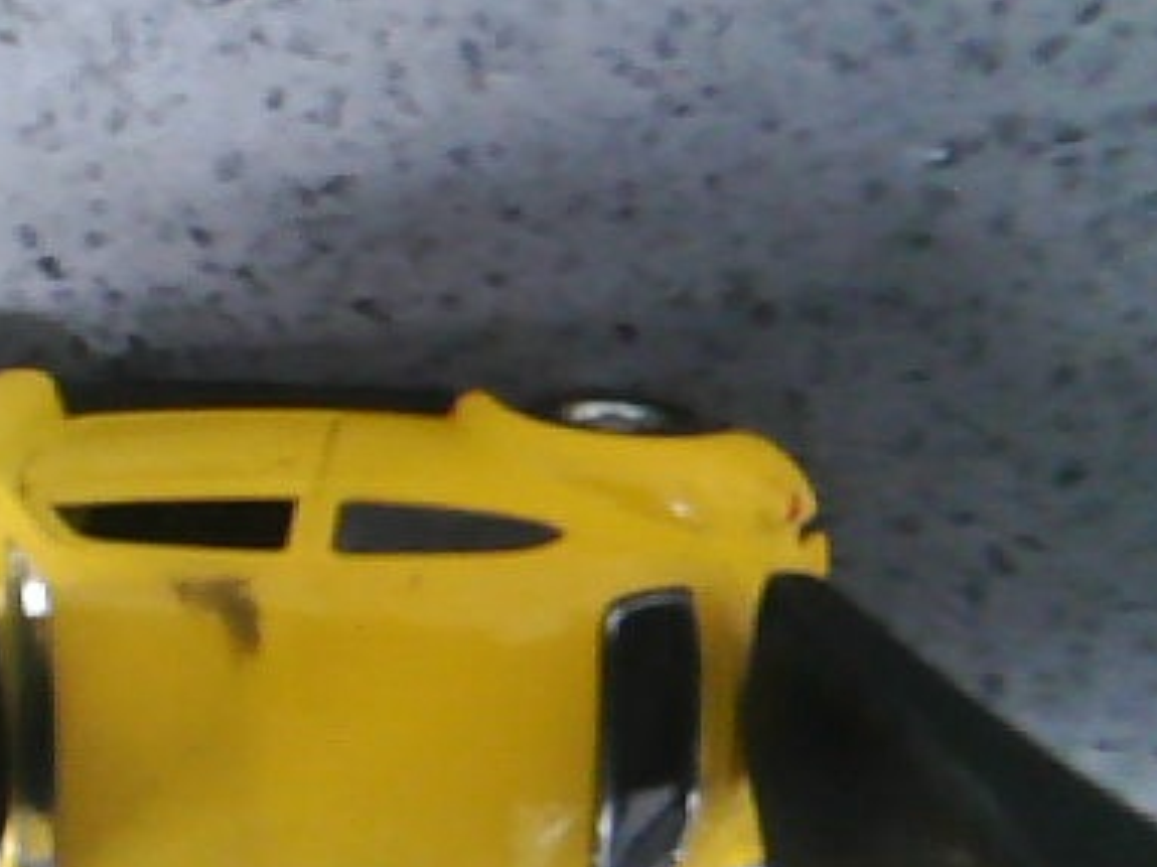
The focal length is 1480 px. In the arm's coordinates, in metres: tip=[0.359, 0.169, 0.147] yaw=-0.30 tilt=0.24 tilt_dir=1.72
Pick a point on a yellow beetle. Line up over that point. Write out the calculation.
Yellow beetle: at (370, 684)
Spot straight below the gripper: (403, 708)
Gap right in the image ≈ -0.002 m
Gap up in the image ≈ 0.006 m
Image right, in the arm's axes = (cos(yaw), sin(yaw)) = (cos(-0.30), sin(-0.30)) = (0.955, -0.296)
Image up, in the arm's axes = (-sin(yaw), cos(yaw)) = (0.296, 0.955)
Move = gap right * image right + gap up * image up = -0.002 * (0.955, -0.296) + 0.006 * (0.296, 0.955) = (0.000, 0.006) m
Goal = tip + move = (0.359, 0.169) + (0.000, 0.006) = (0.359, 0.175) m
Length of the move = sqrt(0.000^2 + 0.006^2) = 0.006 m
Lined up before the move (within 0.02 m)? 0.006 < 0.02, so yes
